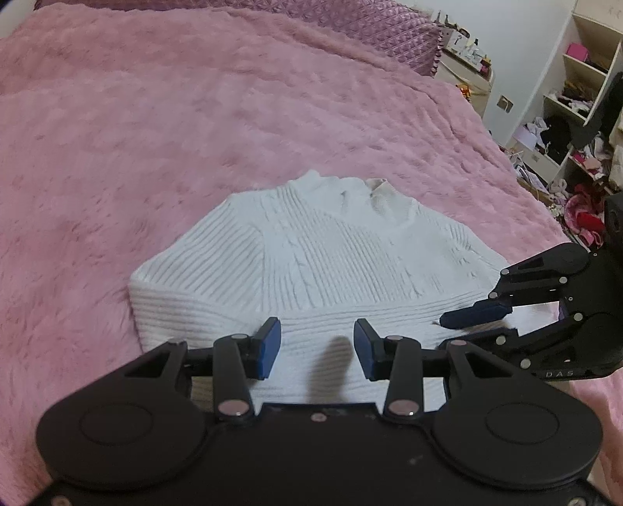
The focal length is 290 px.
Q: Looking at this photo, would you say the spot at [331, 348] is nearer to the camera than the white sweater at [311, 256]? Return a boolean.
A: True
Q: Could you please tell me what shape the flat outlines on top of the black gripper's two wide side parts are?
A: They are round, like circles seen at an angle.
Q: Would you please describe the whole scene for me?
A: A white knit garment lies on a bed with a fluffy pink cover, with a black gripper in the foreground and another black robotic gripper reaching in from the right. In the background there are open shelves with clothes and other belongings, and a small cabinet with items on top.
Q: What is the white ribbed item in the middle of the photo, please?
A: It is a knitted garment that looks like a sweater.
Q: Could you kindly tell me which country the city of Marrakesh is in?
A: Morocco
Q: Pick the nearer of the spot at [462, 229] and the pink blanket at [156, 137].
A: pink blanket at [156, 137]
